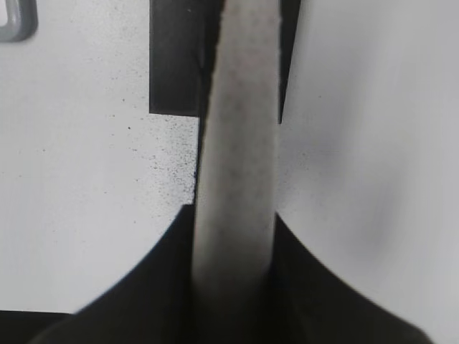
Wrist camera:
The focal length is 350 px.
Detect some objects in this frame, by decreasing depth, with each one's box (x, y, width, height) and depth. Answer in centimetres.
1. black rectangular object: [0, 311, 70, 33], 26.4 cm
2. black rectangular object: [150, 0, 151, 118], 19.0 cm
3. gray plastic object: [0, 0, 37, 42], 18.1 cm

